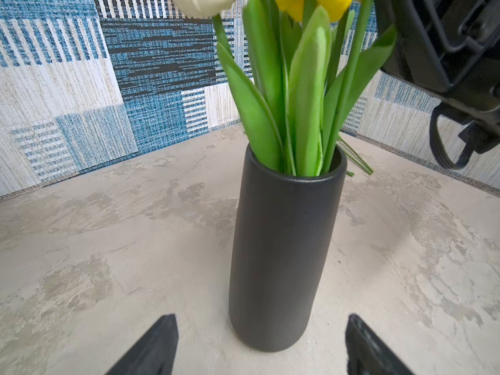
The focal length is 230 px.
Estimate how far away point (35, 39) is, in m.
0.383
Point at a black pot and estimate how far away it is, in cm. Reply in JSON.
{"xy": [286, 207], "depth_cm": 14.4}
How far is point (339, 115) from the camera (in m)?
0.135
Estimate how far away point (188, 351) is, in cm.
25.5
